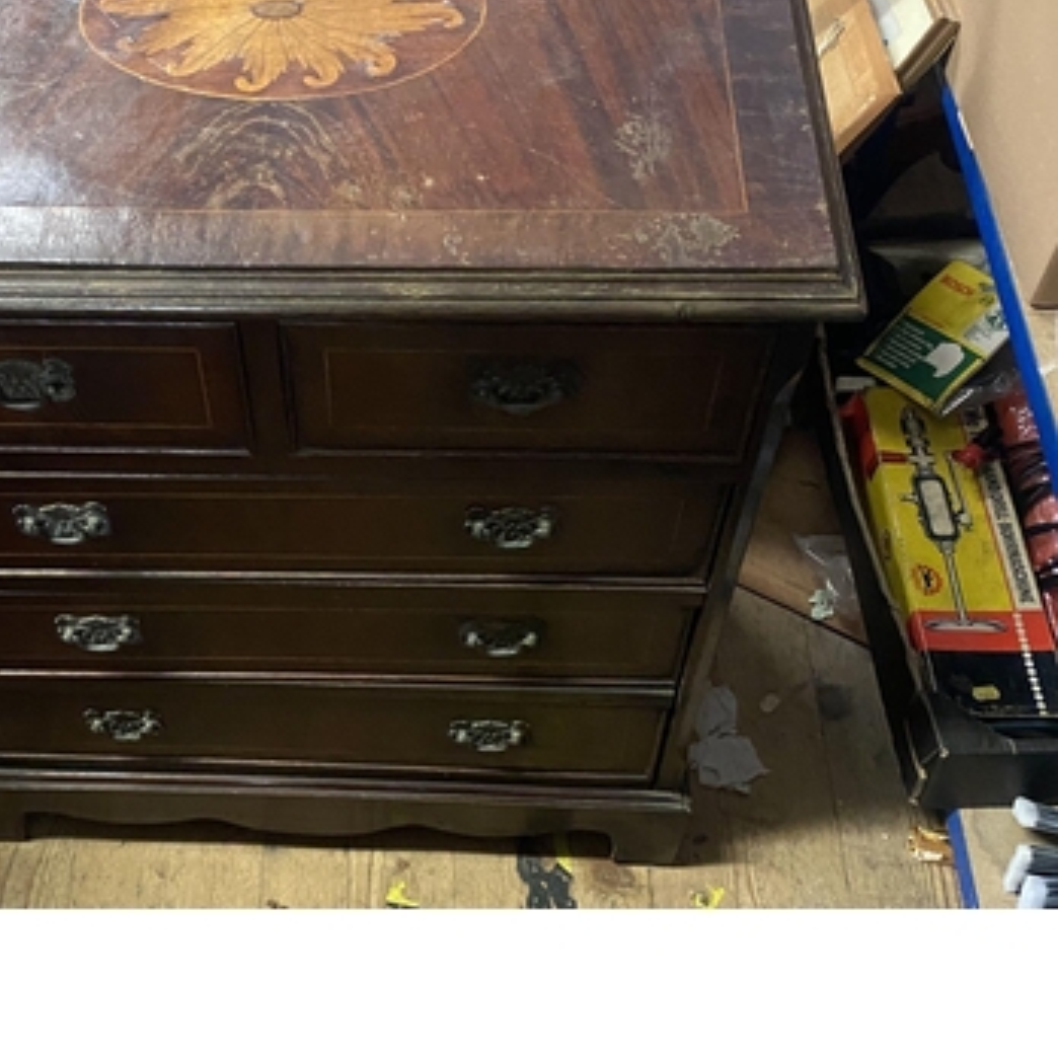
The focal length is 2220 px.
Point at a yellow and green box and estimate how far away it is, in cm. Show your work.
Location: (940, 335)
Edge pixels: (892, 387), (992, 281)
Size in pixels = √((992 - 892)² + (387 - 281)²) = 146 px
True size ≈ 11.2 cm
Distance from the camera = focal length × true size / size in pixels = 2220 × 11.2 / 146 = 170.3 cm
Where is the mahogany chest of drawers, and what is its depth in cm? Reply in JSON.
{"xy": [299, 317], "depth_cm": 118.1}
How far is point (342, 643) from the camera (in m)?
1.414
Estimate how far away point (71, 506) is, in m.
1.320
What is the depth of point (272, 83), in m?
1.249
